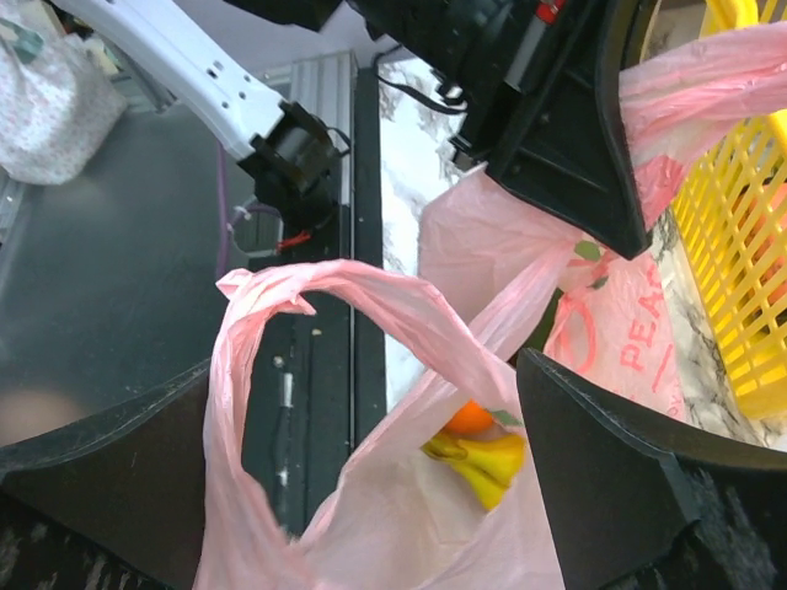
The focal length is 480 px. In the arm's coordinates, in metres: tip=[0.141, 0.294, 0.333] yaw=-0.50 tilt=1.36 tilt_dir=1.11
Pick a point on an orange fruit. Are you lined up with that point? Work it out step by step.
Orange fruit: pixel (471, 420)
Where the gripper would land, going straight down: (450, 481)
Offset right in the image ≈ 0.023 m
Offset up in the image ≈ 0.040 m
Image right, in the arm's axes = (cos(yaw), sin(yaw)) = (cos(-0.50), sin(-0.50)) = (0.878, -0.479)
Image up, in the arm's axes = (-sin(yaw), cos(yaw)) = (0.479, 0.878)
Move = offset right · image right + offset up · image up = 0.023 · (0.878, -0.479) + 0.040 · (0.479, 0.878) = (0.039, 0.024) m
New position = tip + move = (0.141, 0.294) + (0.039, 0.024) = (0.180, 0.318) m
Length of the move = √(0.039² + 0.024²) = 0.046 m
Lined up (within 0.02 m)? 0.046 ≥ 0.02, so no
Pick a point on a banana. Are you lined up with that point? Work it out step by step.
Banana: pixel (487, 464)
Where the gripper would land, going straight down: (450, 481)
Offset right in the image ≈ 0.032 m
Offset up in the image ≈ 0.007 m
Image right, in the arm's axes = (cos(yaw), sin(yaw)) = (cos(-0.50), sin(-0.50)) = (0.878, -0.479)
Image up, in the arm's axes = (-sin(yaw), cos(yaw)) = (0.479, 0.878)
Move = offset right · image right + offset up · image up = 0.032 · (0.878, -0.479) + 0.007 · (0.479, 0.878) = (0.031, -0.009) m
New position = tip + move = (0.141, 0.294) + (0.031, -0.009) = (0.172, 0.285) m
Length of the move = √(0.031² + (-0.009)²) = 0.032 m
Lined up (within 0.02 m)? 0.032 ≥ 0.02, so no
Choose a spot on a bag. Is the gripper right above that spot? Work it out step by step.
Bag: pixel (408, 504)
Where the gripper would land, going straight down: (450, 481)
Offset right in the image ≈ -0.036 m
Offset up in the image ≈ -0.017 m
Image right, in the arm's axes = (cos(yaw), sin(yaw)) = (cos(-0.50), sin(-0.50)) = (0.878, -0.479)
Image up, in the arm's axes = (-sin(yaw), cos(yaw)) = (0.479, 0.878)
Move = offset right · image right + offset up · image up = -0.036 · (0.878, -0.479) + (-0.017) · (0.479, 0.878) = (-0.040, 0.002) m
New position = tip + move = (0.141, 0.294) + (-0.040, 0.002) = (0.101, 0.296) m
Length of the move = √((-0.040)² + 0.002²) = 0.040 m
Lined up (within 0.02 m)? 0.040 ≥ 0.02, so no
